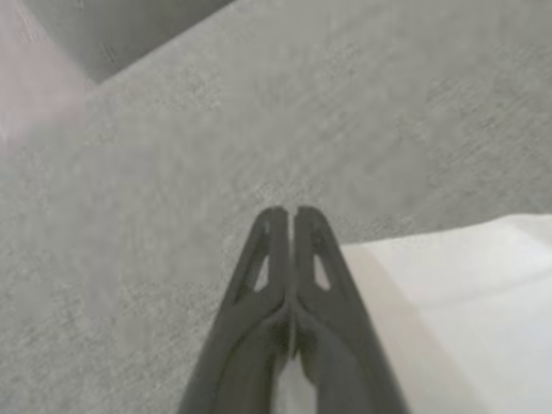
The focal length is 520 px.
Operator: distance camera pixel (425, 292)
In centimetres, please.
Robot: Maybe 13.0 centimetres.
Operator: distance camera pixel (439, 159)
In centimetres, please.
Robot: Maybe 13.7 centimetres.
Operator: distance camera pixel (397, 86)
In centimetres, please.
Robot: Maybe 14.9 centimetres.
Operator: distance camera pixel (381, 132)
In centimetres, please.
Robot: Maybe 14.4 centimetres.
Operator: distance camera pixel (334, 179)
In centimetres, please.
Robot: Maybe 14.1 centimetres.
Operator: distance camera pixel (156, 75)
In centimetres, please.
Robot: Maybe 17.6 centimetres.
